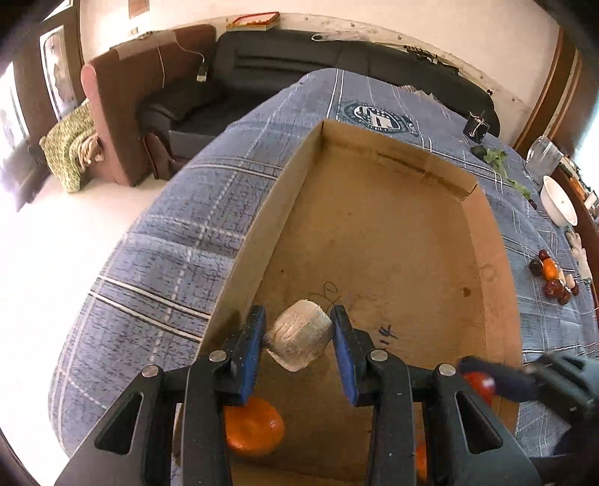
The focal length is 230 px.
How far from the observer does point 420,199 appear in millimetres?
213

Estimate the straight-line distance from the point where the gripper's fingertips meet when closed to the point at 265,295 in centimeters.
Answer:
2.4

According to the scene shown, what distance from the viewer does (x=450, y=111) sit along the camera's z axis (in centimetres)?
47.5

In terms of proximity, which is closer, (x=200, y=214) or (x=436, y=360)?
(x=436, y=360)

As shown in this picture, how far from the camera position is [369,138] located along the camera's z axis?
0.721 ft

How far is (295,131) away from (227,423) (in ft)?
0.921

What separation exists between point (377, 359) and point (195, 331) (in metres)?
0.103

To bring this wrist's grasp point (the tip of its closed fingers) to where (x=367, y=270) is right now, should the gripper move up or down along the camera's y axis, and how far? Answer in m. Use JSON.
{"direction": "up", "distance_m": 0.021}

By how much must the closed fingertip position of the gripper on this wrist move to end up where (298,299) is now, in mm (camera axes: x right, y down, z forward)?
(0, -5, 12)

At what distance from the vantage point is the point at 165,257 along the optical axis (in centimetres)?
14.1

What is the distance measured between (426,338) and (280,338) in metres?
0.105

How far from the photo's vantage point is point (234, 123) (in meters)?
0.258

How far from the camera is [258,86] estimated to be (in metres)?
1.070

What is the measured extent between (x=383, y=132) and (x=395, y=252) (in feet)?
0.730

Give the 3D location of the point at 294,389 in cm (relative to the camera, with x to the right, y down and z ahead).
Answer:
(-0.2, 7.7, 11.1)

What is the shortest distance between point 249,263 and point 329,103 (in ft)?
1.112

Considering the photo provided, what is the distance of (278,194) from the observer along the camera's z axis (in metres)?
0.153

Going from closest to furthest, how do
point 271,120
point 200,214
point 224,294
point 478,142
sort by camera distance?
point 224,294, point 200,214, point 271,120, point 478,142

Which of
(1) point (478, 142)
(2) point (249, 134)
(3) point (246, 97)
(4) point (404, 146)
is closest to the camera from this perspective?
(4) point (404, 146)

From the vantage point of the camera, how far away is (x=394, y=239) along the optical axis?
179 millimetres

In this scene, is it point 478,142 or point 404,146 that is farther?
point 478,142

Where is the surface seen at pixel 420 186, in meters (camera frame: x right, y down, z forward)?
(0.137, -0.073, 0.226)

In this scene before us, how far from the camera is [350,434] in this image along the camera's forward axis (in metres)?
0.098

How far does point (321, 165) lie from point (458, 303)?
181mm

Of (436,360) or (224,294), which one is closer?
(224,294)

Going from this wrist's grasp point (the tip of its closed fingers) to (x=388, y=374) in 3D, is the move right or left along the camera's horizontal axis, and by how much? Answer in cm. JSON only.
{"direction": "right", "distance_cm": 3.0}

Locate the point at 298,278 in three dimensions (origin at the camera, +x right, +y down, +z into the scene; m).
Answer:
(0.000, 0.018, 0.151)
